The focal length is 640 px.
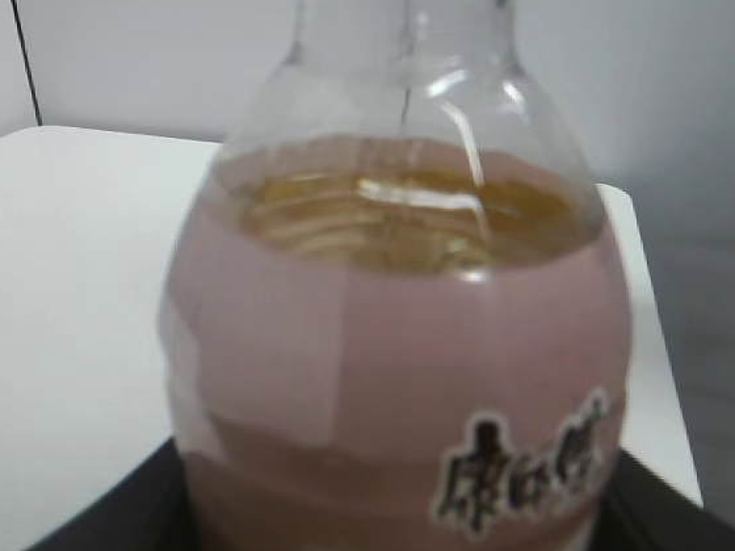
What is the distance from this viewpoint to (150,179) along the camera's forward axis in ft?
1.802

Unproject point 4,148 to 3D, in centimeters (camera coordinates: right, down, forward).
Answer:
(-34.1, -11.9, 60.9)

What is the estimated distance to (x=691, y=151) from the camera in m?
0.514

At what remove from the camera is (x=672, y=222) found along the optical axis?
0.547 meters

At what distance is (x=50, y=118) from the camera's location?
68.9cm

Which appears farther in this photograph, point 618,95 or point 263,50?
point 263,50

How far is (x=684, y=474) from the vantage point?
0.908 ft

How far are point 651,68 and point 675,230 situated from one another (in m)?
0.139

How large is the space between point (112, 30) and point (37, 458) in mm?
471

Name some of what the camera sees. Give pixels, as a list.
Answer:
- bottle (397,350)

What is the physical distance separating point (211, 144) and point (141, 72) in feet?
0.332

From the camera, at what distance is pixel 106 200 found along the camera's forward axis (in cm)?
51.1

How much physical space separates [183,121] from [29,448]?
42.3 centimetres

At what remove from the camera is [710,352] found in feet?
1.943

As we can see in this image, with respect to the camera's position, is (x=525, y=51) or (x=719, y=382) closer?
(x=525, y=51)

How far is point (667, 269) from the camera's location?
568mm

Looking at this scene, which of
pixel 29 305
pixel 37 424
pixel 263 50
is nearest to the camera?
pixel 37 424

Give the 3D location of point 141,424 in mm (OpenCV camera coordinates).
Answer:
(-102, 67, 297)
